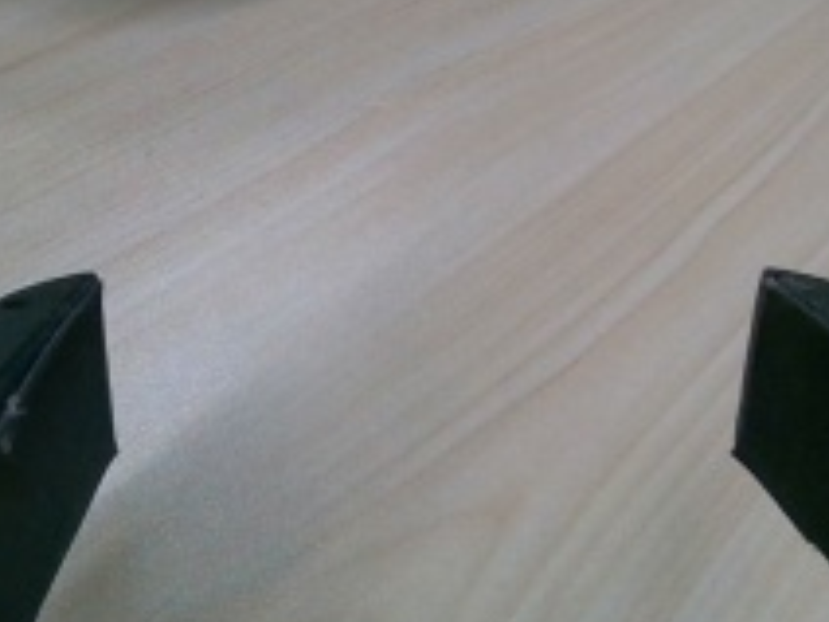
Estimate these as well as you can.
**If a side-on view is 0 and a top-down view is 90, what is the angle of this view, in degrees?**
about 58 degrees

